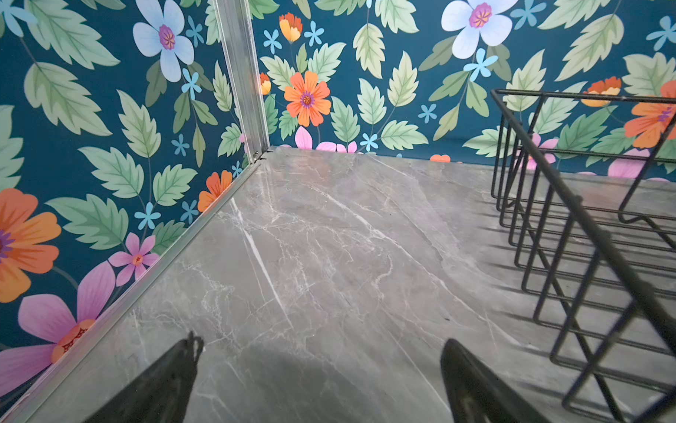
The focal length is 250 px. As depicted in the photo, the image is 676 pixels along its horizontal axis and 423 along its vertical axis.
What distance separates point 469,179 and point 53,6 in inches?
18.91

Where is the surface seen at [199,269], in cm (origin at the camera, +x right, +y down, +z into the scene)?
(-14.2, 5.6, 24.4)

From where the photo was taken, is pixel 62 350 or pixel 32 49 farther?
pixel 62 350

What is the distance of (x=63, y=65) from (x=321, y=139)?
348 millimetres

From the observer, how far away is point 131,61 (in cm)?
25.9

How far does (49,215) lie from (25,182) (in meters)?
0.031

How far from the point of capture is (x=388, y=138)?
44.9 cm

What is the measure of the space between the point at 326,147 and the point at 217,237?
0.910 feet

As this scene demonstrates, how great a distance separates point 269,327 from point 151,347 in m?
0.093

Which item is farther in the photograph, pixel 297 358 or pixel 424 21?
pixel 424 21

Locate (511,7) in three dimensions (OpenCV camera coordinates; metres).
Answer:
(0.217, -0.240, 0.332)

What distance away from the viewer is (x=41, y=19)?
0.614 ft

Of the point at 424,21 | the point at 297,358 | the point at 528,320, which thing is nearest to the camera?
the point at 297,358

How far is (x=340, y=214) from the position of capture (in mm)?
312

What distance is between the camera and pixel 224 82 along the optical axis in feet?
1.338

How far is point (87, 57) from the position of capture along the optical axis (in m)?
0.221

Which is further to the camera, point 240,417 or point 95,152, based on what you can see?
point 95,152

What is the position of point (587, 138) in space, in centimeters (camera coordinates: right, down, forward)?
(36.0, -9.9, 39.1)

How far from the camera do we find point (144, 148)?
11.26 inches

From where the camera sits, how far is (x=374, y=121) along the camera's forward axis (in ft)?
1.444

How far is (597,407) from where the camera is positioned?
0.551ft

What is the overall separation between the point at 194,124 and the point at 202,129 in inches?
0.68

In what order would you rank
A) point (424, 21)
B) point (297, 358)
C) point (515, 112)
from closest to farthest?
1. point (297, 358)
2. point (424, 21)
3. point (515, 112)
